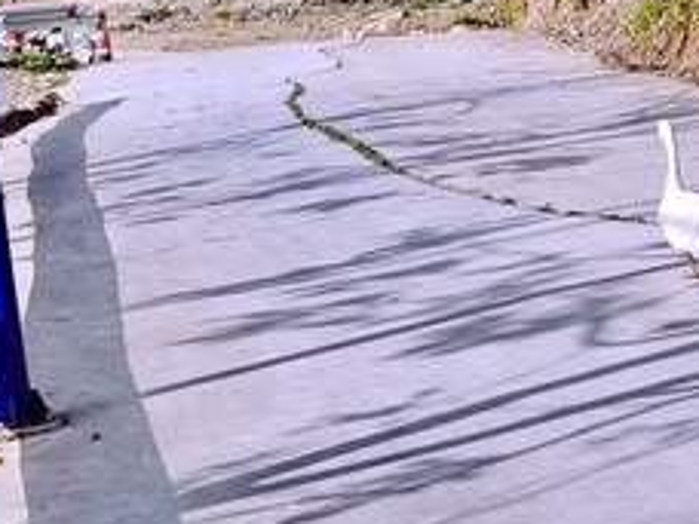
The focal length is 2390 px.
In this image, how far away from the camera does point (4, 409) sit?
26.9 feet

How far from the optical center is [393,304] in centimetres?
1009

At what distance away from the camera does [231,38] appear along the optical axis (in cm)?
3005

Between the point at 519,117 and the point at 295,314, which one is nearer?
the point at 295,314

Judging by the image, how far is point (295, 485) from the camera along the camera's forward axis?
721 centimetres

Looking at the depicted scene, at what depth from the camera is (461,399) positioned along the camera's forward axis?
26.8ft

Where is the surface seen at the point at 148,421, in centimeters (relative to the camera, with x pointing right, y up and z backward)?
(-70, -55, -834)

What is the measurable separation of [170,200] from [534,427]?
7.03m

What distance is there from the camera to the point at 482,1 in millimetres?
28057

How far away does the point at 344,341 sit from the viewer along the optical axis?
945 centimetres

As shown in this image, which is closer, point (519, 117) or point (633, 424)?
point (633, 424)

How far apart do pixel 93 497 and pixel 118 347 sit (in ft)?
8.23

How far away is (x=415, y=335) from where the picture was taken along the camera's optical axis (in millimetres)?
9385

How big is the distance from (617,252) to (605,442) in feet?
11.4

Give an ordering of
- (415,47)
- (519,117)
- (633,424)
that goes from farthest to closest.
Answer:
(415,47) > (519,117) > (633,424)

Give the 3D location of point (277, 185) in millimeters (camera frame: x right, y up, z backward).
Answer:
(-436, 464, -14493)

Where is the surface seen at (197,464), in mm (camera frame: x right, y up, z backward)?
(-483, -643, -7632)

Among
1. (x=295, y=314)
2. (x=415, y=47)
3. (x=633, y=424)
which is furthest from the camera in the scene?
(x=415, y=47)

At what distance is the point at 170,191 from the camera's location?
14869 millimetres

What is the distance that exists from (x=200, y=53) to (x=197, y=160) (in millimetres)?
10923

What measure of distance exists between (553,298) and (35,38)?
19870 mm

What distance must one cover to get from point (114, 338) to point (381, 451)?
272 cm
